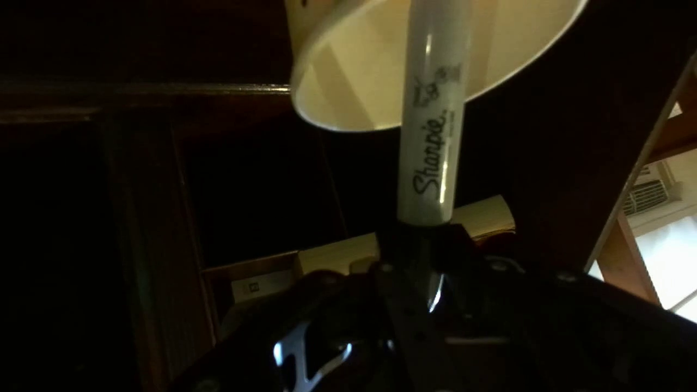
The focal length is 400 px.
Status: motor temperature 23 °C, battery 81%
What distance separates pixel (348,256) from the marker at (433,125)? 20.2 cm
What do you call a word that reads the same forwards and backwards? A word that reads the same in both directions is called a palindrome.
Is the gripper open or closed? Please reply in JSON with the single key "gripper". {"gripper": "closed"}
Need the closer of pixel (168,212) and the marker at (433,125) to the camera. The marker at (433,125) is in front.
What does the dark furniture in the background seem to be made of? Dark, polished wood
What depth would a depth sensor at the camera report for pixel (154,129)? Somewhere near 30.4 cm.
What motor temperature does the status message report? The status message reports a motor temperature of 23 °C.
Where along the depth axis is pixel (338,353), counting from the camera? It's about 12.0 cm away.
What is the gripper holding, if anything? A Sharpie marker
